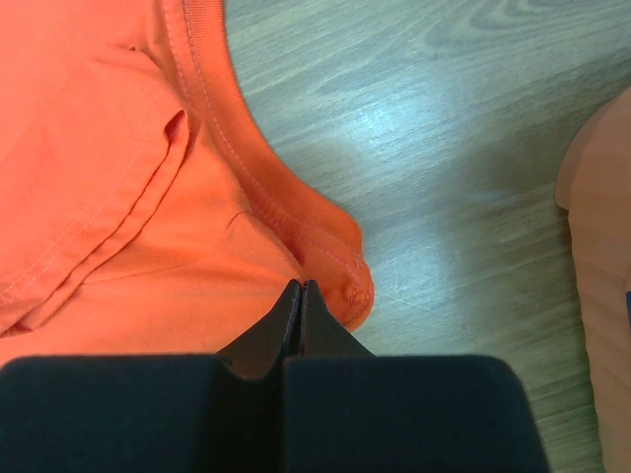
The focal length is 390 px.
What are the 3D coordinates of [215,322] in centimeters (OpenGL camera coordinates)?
(-5.3, -4.3, -19.9)

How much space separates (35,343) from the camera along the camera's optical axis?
0.20 metres

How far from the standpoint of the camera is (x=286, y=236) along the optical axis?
0.20 meters

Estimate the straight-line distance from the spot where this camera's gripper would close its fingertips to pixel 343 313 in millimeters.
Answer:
46

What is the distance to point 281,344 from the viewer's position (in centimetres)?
8.6

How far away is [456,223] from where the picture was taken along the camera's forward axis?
204 millimetres

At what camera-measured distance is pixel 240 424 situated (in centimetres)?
5.0

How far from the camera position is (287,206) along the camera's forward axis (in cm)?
19.5

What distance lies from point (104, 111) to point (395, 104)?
0.14 metres

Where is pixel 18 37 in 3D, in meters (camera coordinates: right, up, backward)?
(-0.147, 0.098, -0.188)

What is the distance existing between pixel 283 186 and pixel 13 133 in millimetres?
141

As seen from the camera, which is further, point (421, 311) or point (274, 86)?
point (421, 311)

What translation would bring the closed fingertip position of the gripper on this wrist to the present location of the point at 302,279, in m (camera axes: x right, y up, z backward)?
(-0.002, 0.000, -0.036)

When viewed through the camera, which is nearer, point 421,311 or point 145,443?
point 145,443

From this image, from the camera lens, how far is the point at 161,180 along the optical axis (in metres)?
0.19

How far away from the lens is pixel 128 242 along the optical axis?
7.70 inches

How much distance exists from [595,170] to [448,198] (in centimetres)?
6.4

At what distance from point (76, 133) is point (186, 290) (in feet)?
0.30

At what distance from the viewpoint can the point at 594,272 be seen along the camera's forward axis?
0.550 ft

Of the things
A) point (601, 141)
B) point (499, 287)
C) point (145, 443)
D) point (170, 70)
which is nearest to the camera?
point (145, 443)

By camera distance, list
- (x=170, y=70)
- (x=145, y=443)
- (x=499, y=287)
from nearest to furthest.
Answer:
(x=145, y=443) < (x=170, y=70) < (x=499, y=287)

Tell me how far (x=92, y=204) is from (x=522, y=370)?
248mm

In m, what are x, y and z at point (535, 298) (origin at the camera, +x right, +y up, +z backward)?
(0.119, -0.033, -0.210)

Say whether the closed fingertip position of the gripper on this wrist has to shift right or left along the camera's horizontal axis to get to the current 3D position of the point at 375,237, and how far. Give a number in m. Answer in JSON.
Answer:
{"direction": "right", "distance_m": 0.036}

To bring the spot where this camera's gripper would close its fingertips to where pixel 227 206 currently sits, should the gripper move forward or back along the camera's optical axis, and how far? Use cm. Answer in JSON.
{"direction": "forward", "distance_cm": 4.1}

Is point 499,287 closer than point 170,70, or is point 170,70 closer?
point 170,70

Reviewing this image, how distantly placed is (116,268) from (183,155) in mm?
69
